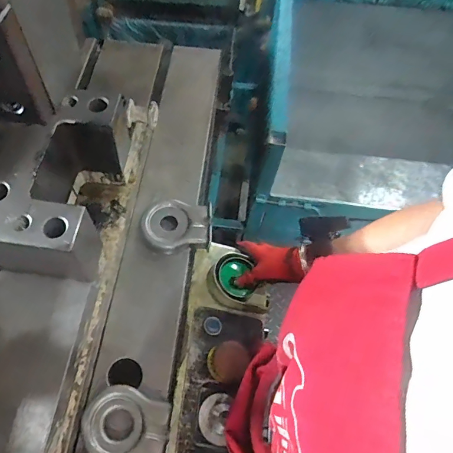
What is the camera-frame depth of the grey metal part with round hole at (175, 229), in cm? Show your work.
Opposite edges: (140, 226), (209, 226)
True size across the view ≈ 12.4 cm
Size in pixels = 209 - 140 = 69 px
Focal length ≈ 380 px
Depth = focal length × true size / size in pixels = 380 × 12.4 / 69 = 68.3 cm
